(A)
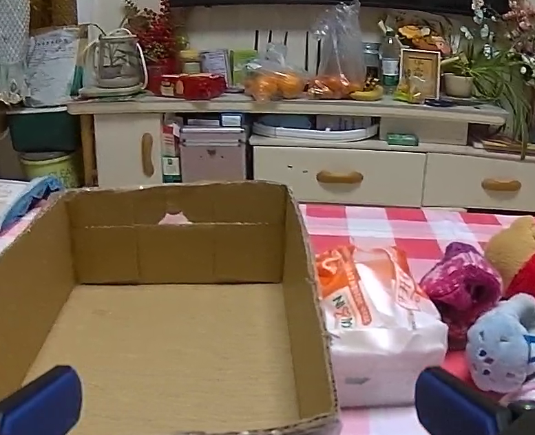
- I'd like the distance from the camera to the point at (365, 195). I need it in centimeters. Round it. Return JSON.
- {"estimate_cm": 148}
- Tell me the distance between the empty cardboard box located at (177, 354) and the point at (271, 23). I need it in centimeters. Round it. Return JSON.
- {"estimate_cm": 144}
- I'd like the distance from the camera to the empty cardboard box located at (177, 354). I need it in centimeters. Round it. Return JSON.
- {"estimate_cm": 36}
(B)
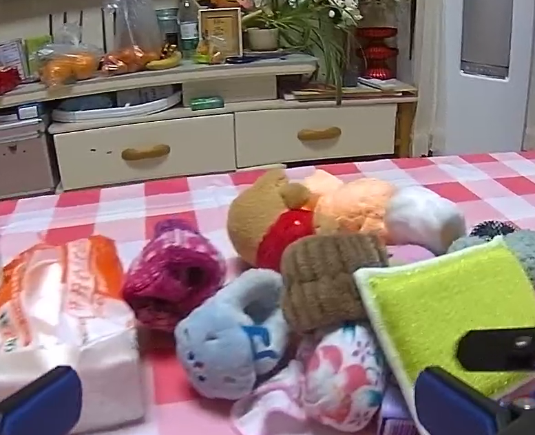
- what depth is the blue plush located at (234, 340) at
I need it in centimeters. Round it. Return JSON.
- {"estimate_cm": 27}
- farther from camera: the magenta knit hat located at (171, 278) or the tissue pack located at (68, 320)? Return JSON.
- {"estimate": "magenta knit hat"}
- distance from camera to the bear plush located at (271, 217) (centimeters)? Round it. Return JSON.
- {"estimate_cm": 37}
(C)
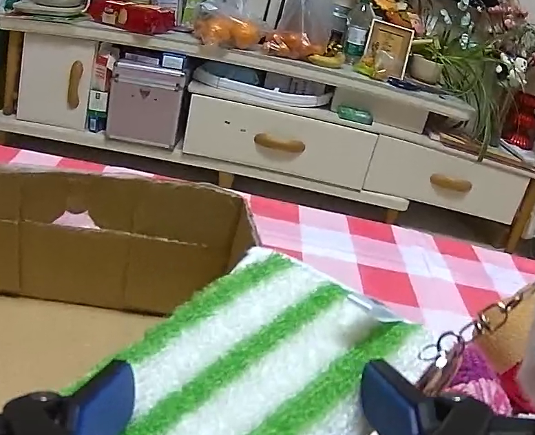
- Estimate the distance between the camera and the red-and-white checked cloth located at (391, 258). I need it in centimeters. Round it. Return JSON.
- {"estimate_cm": 47}
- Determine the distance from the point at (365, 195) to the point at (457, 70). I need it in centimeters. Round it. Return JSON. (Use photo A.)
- {"estimate_cm": 52}
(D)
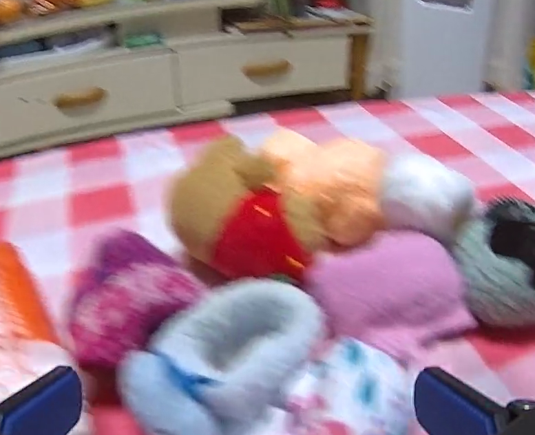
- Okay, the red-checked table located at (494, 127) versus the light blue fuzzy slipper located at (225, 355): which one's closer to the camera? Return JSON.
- {"estimate": "light blue fuzzy slipper"}
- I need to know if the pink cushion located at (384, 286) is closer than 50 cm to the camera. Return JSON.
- {"estimate": true}
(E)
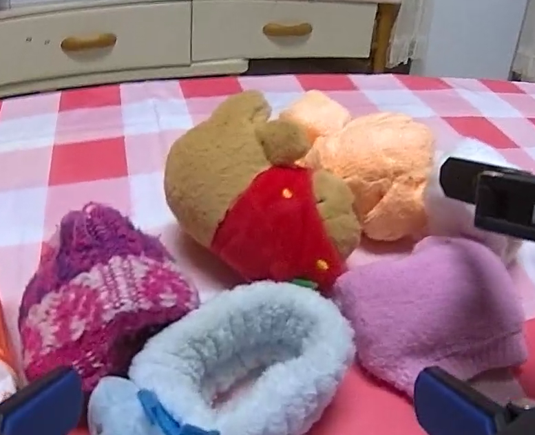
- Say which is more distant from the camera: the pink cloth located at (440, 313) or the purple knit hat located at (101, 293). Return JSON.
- {"estimate": "pink cloth"}
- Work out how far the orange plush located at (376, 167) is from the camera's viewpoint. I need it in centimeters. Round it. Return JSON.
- {"estimate_cm": 24}
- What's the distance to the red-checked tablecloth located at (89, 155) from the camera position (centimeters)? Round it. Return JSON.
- {"estimate_cm": 32}
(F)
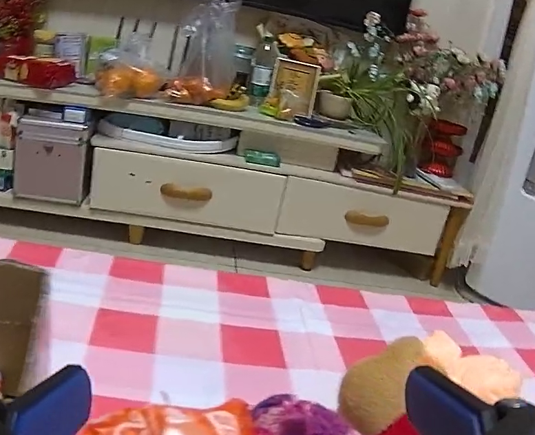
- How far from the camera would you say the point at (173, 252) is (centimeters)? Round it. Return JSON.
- {"estimate_cm": 135}
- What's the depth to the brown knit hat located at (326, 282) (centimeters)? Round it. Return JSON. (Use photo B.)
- {"estimate_cm": 27}
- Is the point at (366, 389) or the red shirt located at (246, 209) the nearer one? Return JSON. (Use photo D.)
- {"estimate": "point at (366, 389)"}
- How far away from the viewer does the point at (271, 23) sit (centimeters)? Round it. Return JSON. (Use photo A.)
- {"estimate_cm": 160}
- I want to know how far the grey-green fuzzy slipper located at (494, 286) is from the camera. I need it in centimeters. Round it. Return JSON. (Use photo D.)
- {"estimate_cm": 25}
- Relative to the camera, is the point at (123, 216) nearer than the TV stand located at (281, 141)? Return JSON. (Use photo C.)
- {"estimate": true}
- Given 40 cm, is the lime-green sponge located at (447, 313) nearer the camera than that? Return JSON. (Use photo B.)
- {"estimate": true}
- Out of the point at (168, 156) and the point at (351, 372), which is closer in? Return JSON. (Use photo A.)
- {"estimate": "point at (351, 372)"}
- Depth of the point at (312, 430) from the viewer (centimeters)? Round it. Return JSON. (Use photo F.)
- {"estimate_cm": 24}
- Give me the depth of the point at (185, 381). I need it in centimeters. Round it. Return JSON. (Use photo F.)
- {"estimate_cm": 34}
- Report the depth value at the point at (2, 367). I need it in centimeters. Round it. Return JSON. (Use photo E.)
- {"estimate_cm": 13}
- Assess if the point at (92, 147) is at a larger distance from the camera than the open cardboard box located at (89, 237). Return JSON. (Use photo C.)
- {"estimate": true}
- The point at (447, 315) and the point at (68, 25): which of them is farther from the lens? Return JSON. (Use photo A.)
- {"estimate": "point at (68, 25)"}
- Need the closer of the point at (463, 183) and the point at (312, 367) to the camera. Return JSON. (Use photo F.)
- {"estimate": "point at (312, 367)"}
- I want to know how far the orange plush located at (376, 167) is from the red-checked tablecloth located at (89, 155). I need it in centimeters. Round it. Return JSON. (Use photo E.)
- {"estimate_cm": 18}
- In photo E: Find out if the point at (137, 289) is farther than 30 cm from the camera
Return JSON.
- {"estimate": false}
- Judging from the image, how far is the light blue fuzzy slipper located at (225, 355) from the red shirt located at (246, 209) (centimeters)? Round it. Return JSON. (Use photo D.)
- {"estimate_cm": 8}
